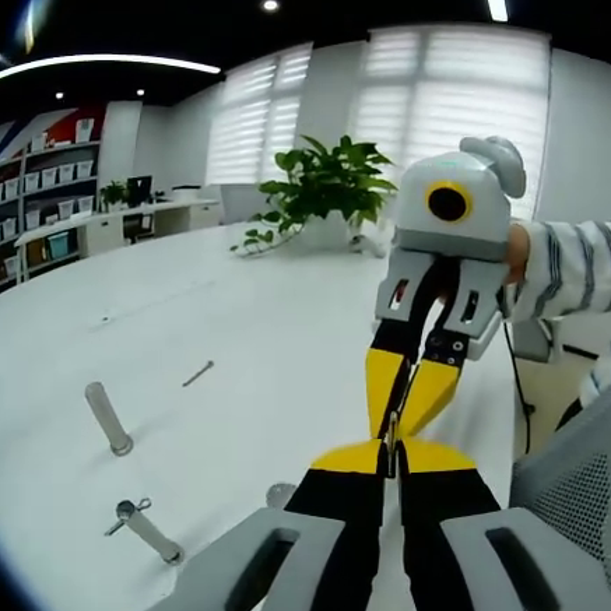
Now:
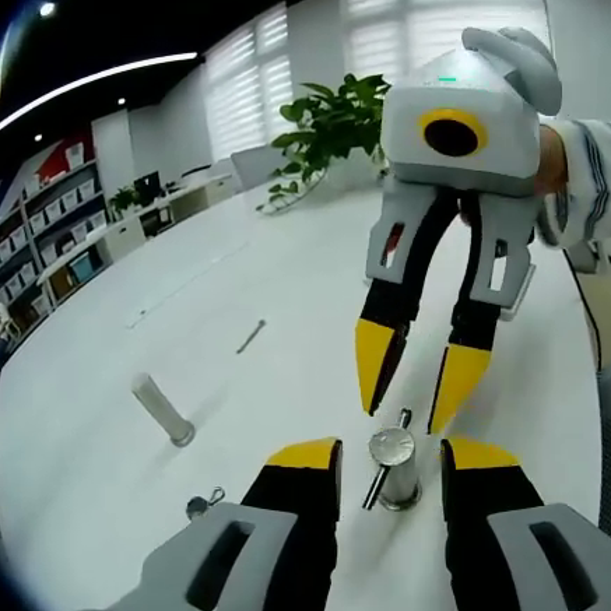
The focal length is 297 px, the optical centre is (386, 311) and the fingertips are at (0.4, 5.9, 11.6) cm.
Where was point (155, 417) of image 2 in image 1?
[101, 423]
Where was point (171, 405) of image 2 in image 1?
[116, 417]
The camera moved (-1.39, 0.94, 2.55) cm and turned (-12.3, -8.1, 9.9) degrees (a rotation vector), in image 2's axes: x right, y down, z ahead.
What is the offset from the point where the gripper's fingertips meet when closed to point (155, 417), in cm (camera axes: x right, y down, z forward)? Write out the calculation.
Match in image 1: (101, 423)
Lens distortion: too large to triangulate
Estimated depth: about 16.0 cm
Right of the camera: about -17.1 cm
Down from the camera: about 7.8 cm
From the fingertips = (right, down, depth) - fingertips = (-17.1, 7.8, 16.0) - (0.4, 5.9, 11.6) = (-17.5, 1.9, 4.4) cm
Would the fingertips close on that exact spot? no
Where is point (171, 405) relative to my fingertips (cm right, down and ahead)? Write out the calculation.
Match in image 1: (116, 417)
Lens distortion: too large to triangulate
Estimated depth: about 17.7 cm
Right of the camera: about -16.6 cm
Down from the camera: about 7.3 cm
From the fingertips = (right, down, depth) - fingertips = (-16.6, 7.3, 17.7) - (0.4, 5.9, 11.6) = (-17.0, 1.4, 6.1) cm
Would the fingertips close on that exact spot? no
